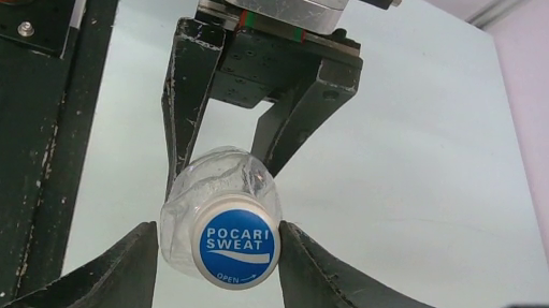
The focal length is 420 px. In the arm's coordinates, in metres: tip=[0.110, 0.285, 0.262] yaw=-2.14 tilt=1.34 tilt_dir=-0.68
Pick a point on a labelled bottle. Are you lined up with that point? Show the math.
Labelled bottle: at (220, 215)
Spot straight below the gripper: (216, 230)
Offset right in the picture ≈ -0.003 m
Offset up in the picture ≈ 0.001 m
Picture right, in the arm's axes = (cos(yaw), sin(yaw)) = (cos(-2.14), sin(-2.14)) = (-0.539, -0.842)
Picture up, in the arm's axes = (-sin(yaw), cos(yaw)) = (0.842, -0.539)
Move = offset right * picture right + offset up * picture up = -0.003 * (-0.539, -0.842) + 0.001 * (0.842, -0.539) = (0.002, 0.002) m
Target = tip + move = (0.110, 0.285) + (0.002, 0.002) = (0.112, 0.287) m
Length of the move = sqrt(0.002^2 + 0.002^2) = 0.003 m
Lined up (within 0.02 m)? 0.003 < 0.02, so yes
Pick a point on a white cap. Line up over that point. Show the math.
White cap: at (234, 234)
Spot straight below the gripper: (216, 230)
Offset right in the picture ≈ 0.003 m
Offset up in the picture ≈ -0.004 m
Picture right, in the arm's axes = (cos(yaw), sin(yaw)) = (cos(-2.14), sin(-2.14)) = (-0.539, -0.842)
Picture up, in the arm's axes = (-sin(yaw), cos(yaw)) = (0.842, -0.539)
Move = offset right * picture right + offset up * picture up = 0.003 * (-0.539, -0.842) + (-0.004) * (0.842, -0.539) = (-0.005, 0.000) m
Target = tip + move = (0.110, 0.285) + (-0.005, 0.000) = (0.105, 0.285) m
Length of the move = sqrt((-0.005)^2 + 0.000^2) = 0.005 m
Lined up to begin with (within 0.02 m)? 0.005 < 0.02, so yes
